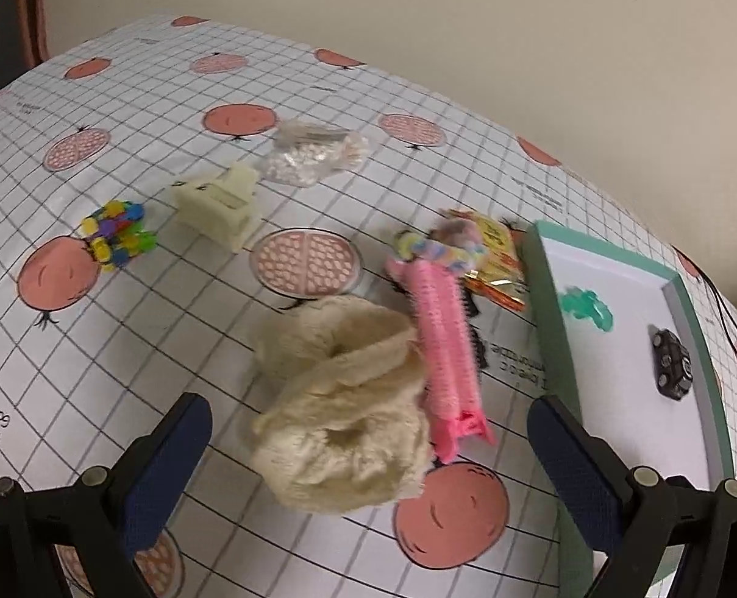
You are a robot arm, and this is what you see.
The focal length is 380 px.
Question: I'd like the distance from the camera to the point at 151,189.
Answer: 242 mm.

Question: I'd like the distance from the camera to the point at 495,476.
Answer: 194 mm.

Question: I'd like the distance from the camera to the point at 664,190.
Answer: 404 mm.

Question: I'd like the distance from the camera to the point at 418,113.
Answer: 390 mm.

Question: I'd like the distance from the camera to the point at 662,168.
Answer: 387 mm.

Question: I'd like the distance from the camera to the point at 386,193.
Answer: 298 mm.

